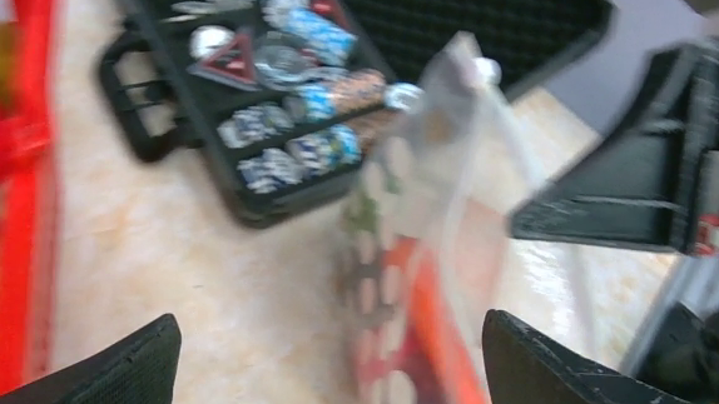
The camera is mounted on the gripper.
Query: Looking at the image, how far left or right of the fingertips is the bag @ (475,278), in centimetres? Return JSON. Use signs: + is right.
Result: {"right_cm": 8.5}
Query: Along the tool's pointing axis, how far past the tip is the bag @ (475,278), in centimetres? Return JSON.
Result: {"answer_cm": 12.0}
